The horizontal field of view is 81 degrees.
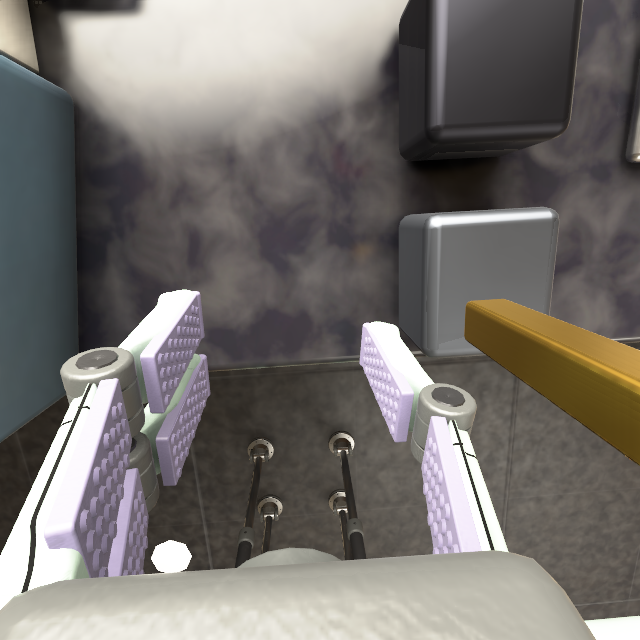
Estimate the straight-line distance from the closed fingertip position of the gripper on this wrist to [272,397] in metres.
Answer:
1.231

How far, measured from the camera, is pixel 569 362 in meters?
0.104

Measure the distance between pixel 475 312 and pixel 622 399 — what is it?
0.077 meters

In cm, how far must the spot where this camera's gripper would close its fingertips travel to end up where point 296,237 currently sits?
19.6

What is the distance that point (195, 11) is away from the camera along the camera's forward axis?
0.265 m

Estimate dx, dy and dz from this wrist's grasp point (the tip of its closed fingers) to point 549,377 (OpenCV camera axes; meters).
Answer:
(0.083, 0.002, -0.018)

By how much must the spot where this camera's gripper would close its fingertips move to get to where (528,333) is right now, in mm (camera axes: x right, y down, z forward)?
(82, -12, -7)

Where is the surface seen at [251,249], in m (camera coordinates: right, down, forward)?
(-0.057, -0.059, 0.309)

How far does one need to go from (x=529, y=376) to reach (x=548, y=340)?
16 millimetres

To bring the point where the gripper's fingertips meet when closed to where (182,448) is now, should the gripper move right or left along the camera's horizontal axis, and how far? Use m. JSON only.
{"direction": "left", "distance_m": 0.029}

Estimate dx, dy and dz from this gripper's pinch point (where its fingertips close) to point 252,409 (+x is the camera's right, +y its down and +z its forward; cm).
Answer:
(-23.0, 30.5, 120.1)

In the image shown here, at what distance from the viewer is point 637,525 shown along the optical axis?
5.081 feet

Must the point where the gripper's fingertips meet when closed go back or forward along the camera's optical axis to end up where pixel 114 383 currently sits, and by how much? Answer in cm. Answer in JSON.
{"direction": "back", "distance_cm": 5.2}

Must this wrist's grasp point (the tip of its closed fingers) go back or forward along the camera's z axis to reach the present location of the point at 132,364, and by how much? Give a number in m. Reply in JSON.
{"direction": "back", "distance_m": 0.044}

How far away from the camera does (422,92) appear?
224 mm

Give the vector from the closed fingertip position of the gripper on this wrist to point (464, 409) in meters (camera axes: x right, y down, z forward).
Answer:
(0.049, 0.007, -0.036)

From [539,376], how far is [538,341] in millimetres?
11

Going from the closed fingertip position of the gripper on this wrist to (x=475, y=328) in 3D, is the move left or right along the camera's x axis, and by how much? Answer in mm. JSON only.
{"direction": "right", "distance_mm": 80}

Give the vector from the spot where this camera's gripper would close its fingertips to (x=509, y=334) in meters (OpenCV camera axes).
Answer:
(0.081, -0.011, 0.004)

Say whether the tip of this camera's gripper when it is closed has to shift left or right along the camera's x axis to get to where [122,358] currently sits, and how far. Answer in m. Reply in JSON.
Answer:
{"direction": "left", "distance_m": 0.034}
